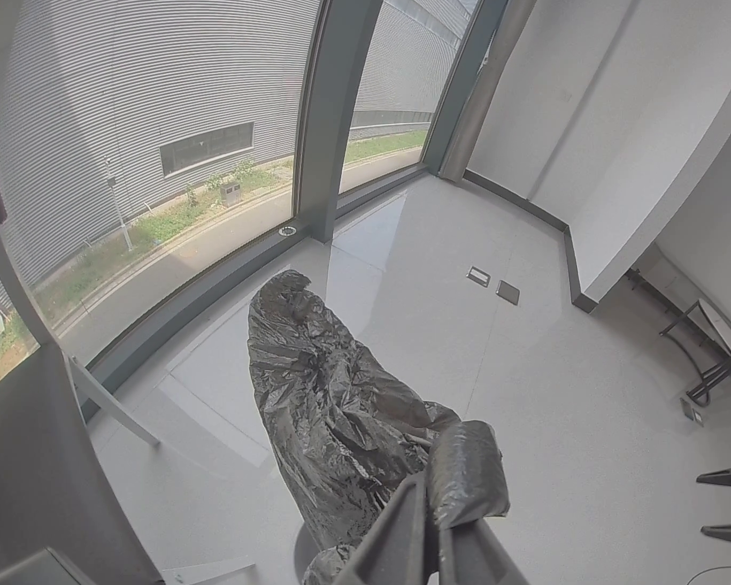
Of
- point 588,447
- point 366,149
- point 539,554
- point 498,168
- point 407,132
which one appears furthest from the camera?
point 498,168

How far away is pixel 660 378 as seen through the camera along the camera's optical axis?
39.69 inches

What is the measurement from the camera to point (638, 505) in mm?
496

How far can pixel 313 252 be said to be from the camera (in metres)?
1.164

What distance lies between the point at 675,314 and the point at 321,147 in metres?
3.142

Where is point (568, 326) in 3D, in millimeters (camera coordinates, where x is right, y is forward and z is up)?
(1020, 1158, -147)

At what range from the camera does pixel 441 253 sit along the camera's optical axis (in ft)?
4.446

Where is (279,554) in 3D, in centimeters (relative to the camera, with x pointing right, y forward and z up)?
(-21.7, 43.3, -54.2)

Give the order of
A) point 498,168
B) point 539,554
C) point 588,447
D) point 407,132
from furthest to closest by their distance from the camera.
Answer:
point 498,168
point 407,132
point 588,447
point 539,554

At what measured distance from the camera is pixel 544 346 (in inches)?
39.95

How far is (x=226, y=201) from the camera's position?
2.896 ft

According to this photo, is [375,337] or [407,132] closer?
[375,337]

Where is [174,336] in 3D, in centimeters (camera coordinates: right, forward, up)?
(-58.7, 77.1, -11.2)

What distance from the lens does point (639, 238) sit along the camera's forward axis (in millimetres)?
954

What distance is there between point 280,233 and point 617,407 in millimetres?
1635

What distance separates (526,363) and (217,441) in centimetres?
106.3

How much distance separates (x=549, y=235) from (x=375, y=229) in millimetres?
1611

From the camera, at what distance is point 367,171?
5.162 ft

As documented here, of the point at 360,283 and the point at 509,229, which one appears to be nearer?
the point at 360,283

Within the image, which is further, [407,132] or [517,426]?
[407,132]

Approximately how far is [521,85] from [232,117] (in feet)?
7.221

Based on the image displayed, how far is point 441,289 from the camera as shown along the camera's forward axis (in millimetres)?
1153

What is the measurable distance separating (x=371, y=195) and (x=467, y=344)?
1034 millimetres
